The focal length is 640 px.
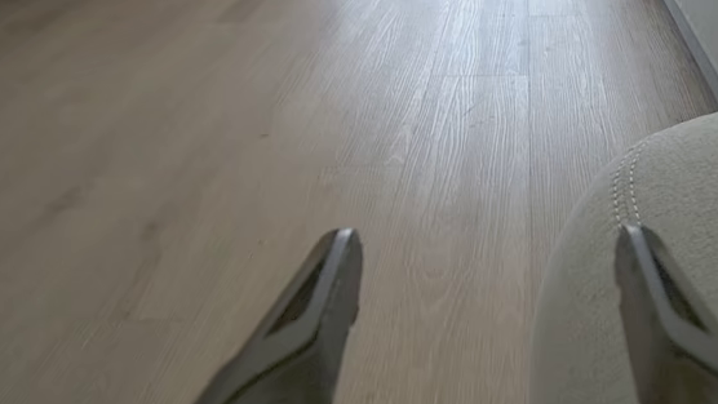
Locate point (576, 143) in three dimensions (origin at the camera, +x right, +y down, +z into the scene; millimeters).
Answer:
(321, -84, 913)

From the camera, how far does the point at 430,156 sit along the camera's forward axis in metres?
0.955

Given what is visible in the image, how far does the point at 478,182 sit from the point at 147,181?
493mm

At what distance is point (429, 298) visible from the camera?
72.1cm

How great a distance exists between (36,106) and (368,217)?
0.778 metres

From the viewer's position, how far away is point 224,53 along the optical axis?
4.620ft

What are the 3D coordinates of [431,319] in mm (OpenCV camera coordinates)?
(79, 125, 694)

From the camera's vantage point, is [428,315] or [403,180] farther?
[403,180]

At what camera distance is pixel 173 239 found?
0.891 m

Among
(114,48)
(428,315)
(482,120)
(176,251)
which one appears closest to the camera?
(428,315)

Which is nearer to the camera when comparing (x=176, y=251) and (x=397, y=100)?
(x=176, y=251)

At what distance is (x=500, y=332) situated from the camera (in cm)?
66.4

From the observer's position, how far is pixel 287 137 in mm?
1069

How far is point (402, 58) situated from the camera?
1260mm

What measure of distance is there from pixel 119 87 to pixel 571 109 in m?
0.865

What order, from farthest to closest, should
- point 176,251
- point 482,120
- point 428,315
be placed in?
point 482,120 → point 176,251 → point 428,315

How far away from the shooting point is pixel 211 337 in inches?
28.94

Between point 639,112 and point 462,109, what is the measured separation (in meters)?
0.289

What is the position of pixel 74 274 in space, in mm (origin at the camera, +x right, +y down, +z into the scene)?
(-341, 86, 872)

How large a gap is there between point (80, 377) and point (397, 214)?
1.253ft

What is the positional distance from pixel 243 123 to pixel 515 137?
0.464 m

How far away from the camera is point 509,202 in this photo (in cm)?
83.2

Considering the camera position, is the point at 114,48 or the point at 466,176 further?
the point at 114,48
